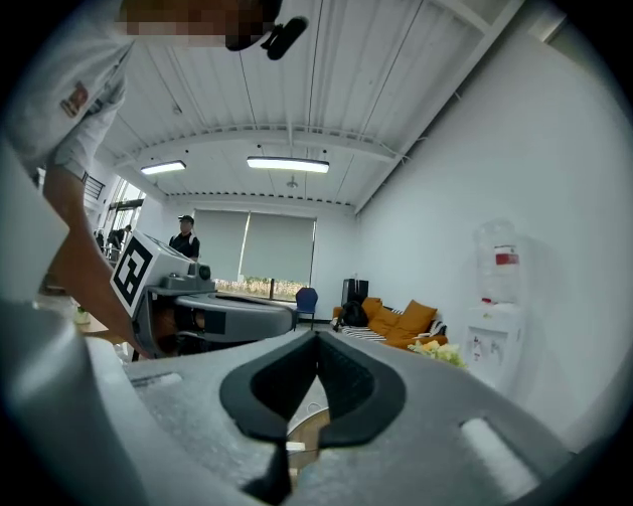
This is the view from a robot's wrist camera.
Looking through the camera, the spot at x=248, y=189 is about three hundred twenty-three centimetres away.
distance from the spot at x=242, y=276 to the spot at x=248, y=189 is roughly two hundred three centimetres
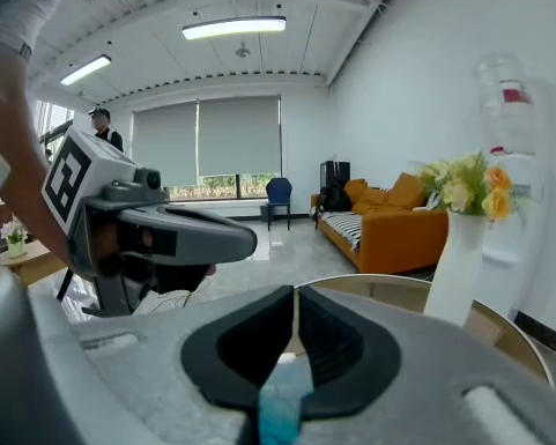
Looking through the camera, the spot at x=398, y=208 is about one hundred sixteen centimetres away.
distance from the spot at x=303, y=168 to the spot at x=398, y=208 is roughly two hundred twenty-seven centimetres
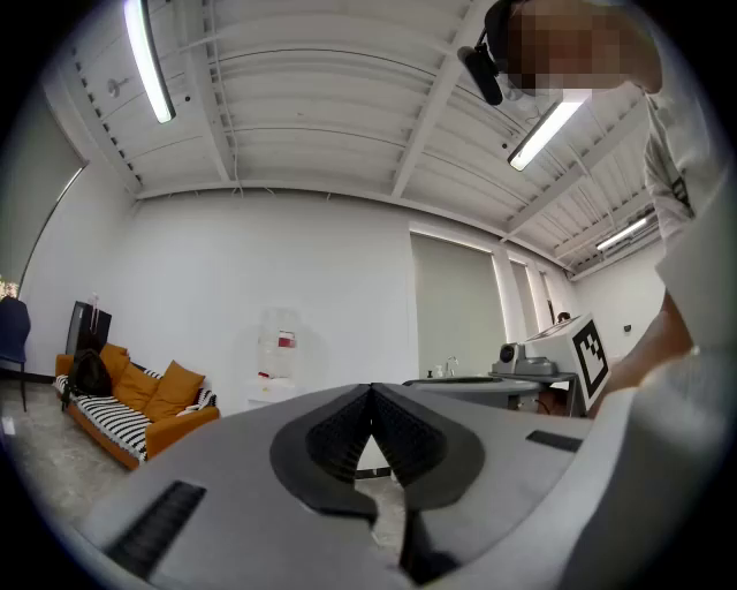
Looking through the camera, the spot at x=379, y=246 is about one hundred seventy-eight centimetres away.
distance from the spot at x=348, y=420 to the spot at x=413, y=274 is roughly one hundred seventy-six centimetres
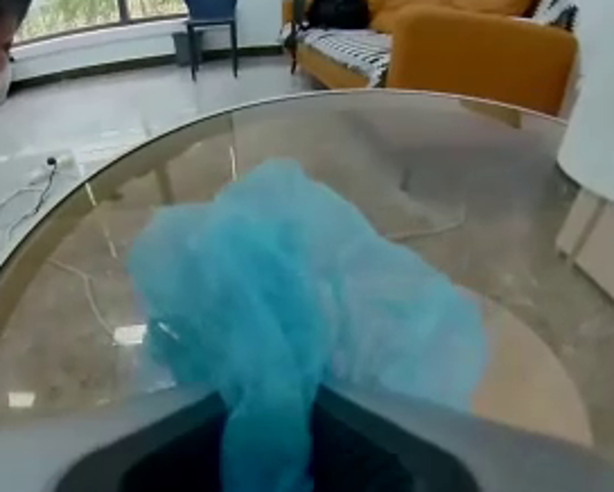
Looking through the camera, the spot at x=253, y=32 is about two hundred sixty-five centimetres away.
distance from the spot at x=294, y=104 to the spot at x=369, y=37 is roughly one hundred twenty-seven centimetres
